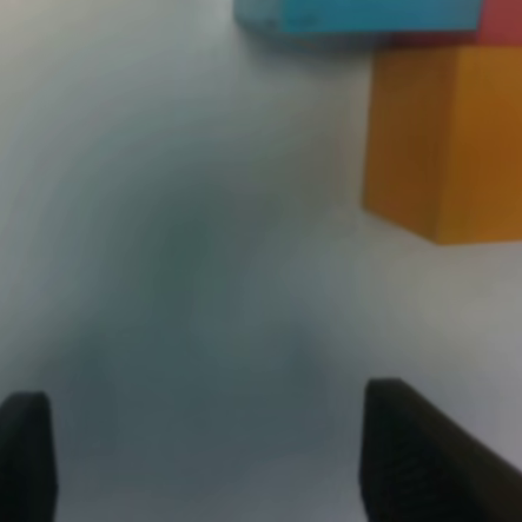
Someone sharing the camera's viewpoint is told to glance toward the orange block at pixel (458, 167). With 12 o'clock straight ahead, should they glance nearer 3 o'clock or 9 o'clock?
3 o'clock
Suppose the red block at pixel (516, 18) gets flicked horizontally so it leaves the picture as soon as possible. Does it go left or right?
right
